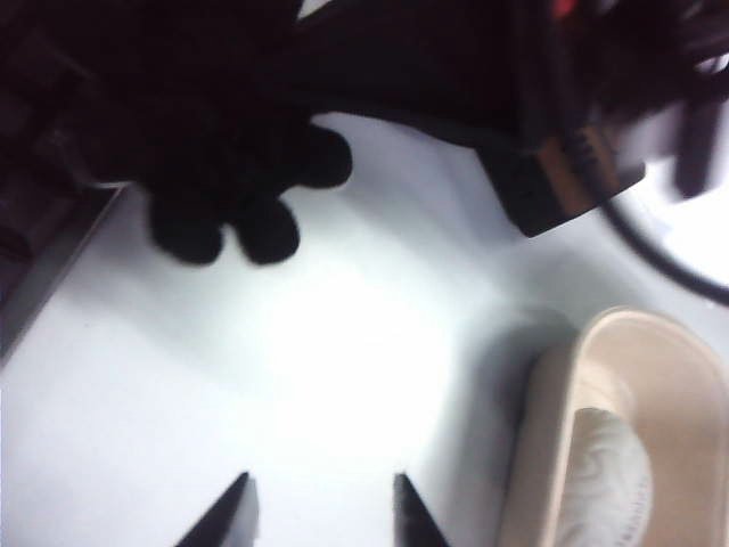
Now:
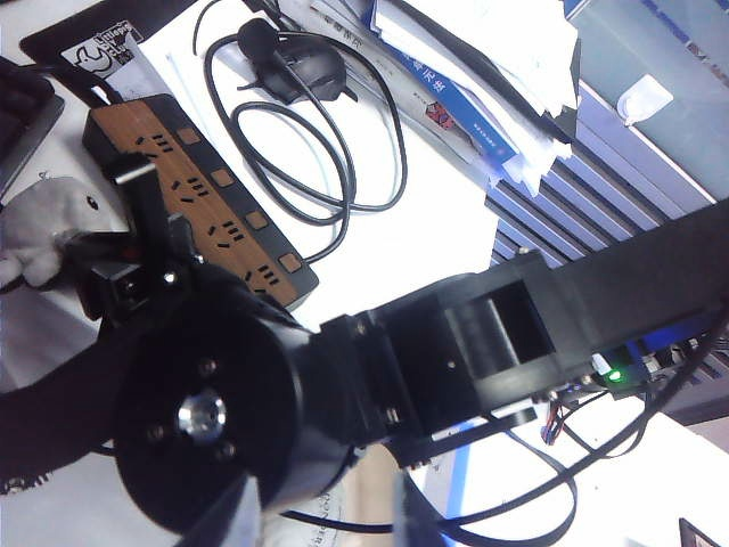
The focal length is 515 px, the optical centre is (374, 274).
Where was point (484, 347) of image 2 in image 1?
moved
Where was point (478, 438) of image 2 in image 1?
moved
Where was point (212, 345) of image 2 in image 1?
moved
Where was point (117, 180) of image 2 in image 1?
moved
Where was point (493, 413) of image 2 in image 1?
moved
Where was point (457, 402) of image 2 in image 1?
moved
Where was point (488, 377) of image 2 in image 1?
moved
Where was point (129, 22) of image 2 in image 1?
out of view
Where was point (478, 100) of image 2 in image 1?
out of view
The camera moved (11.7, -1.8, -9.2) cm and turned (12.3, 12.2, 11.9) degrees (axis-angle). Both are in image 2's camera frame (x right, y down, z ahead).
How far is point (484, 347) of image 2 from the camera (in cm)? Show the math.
In image 1: it moved, so can't triangulate
Depth: about 17.6 cm
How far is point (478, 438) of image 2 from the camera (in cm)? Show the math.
In image 1: it moved, so can't triangulate
Depth: about 18.7 cm
